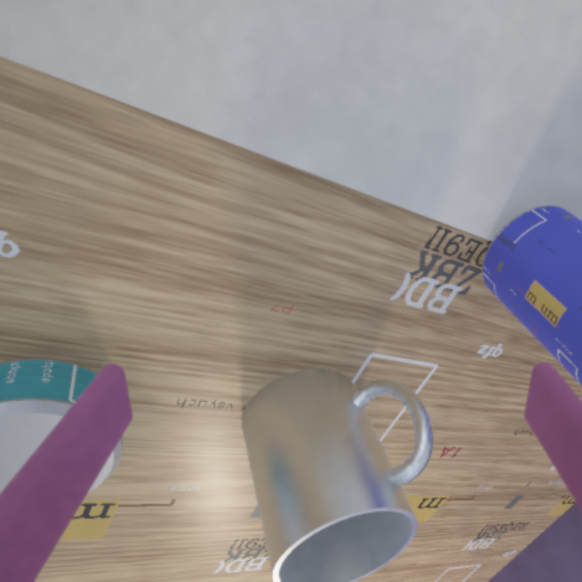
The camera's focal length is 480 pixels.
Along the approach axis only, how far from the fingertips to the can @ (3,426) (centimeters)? About 8.0 cm along the axis.
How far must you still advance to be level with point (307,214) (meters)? 0.140 m from the fingertips.
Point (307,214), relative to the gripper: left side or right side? That's left.
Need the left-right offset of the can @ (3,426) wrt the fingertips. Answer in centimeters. Estimate: 14.7 cm to the left.
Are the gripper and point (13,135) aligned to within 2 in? No
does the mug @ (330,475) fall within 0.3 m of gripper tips Yes
